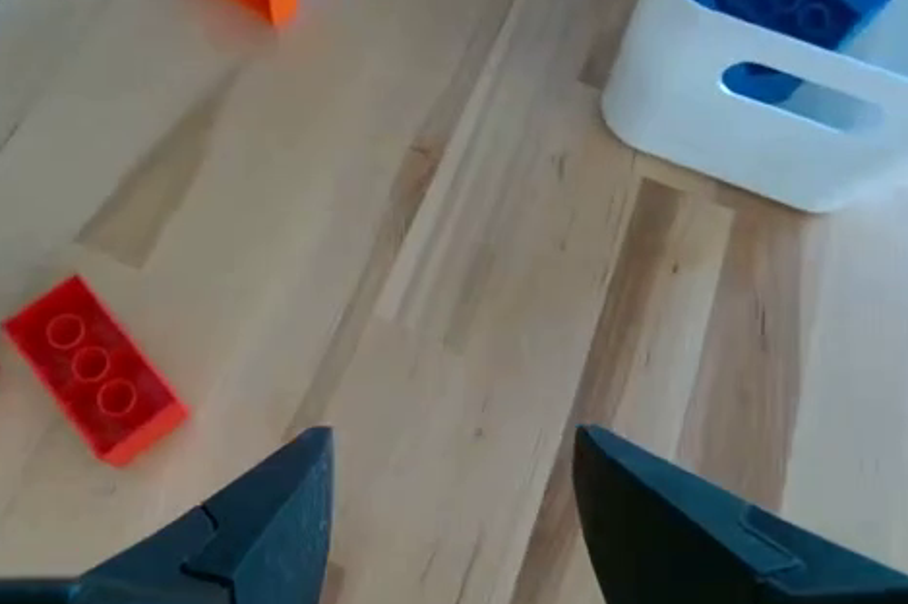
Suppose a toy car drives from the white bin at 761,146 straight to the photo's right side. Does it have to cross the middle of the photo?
no
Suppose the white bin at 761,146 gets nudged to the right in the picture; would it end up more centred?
no
